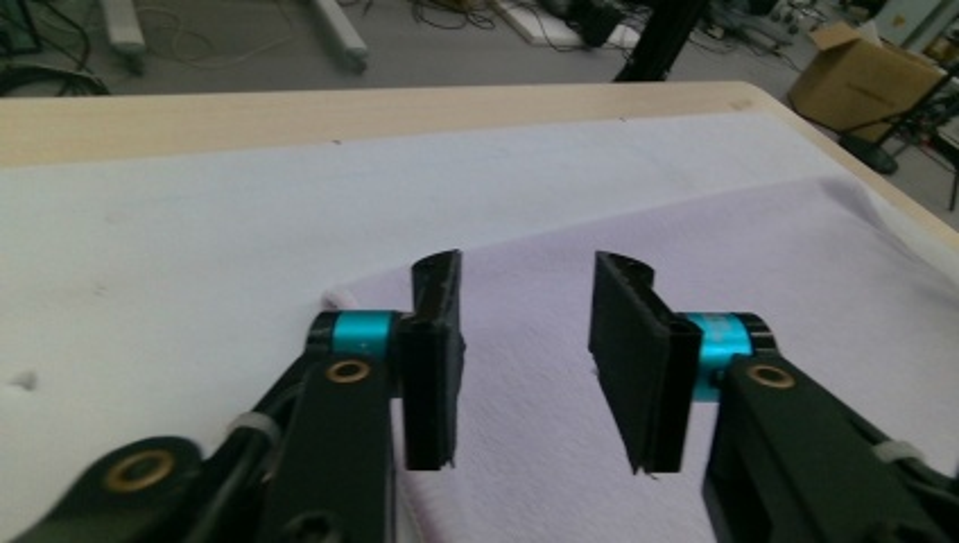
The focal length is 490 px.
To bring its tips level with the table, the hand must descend 6.6 cm.
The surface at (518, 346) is 0.0 cm above the table.
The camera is 15.0 cm above the table.
